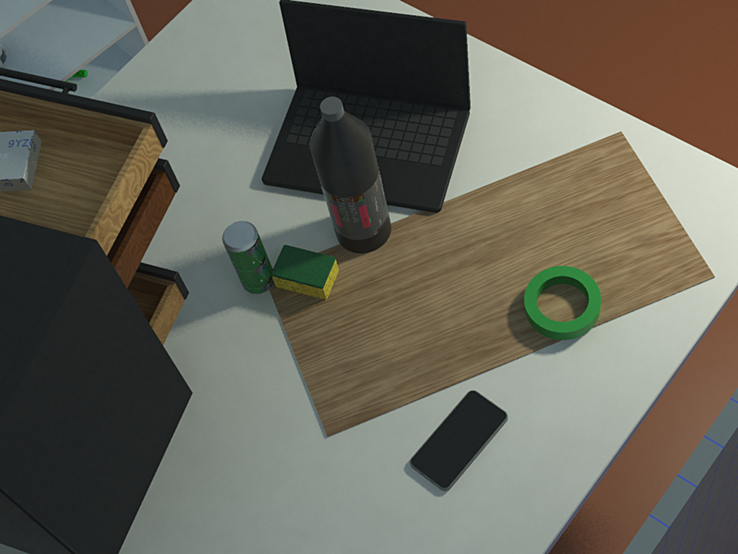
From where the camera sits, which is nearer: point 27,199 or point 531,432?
point 27,199

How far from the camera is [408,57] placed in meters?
1.884

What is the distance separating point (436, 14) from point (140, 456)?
169.5 centimetres

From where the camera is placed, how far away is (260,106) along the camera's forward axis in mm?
2023

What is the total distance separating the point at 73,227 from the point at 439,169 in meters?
0.625

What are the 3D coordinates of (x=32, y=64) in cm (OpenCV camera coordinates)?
(-78.8, -49.7, 278.9)

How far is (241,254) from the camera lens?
1727mm

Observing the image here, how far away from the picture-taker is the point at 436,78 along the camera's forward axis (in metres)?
1.904

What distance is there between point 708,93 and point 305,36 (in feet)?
4.030

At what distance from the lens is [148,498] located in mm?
1691

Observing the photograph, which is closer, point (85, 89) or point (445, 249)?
point (445, 249)

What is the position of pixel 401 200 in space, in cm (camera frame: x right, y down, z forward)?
(5.1, -12.0, 187.0)

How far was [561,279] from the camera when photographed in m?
1.758

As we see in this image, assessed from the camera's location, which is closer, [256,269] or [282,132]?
[256,269]

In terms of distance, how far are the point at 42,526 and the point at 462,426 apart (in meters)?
0.579

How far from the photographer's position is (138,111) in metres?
1.515

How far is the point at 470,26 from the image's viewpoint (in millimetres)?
2963

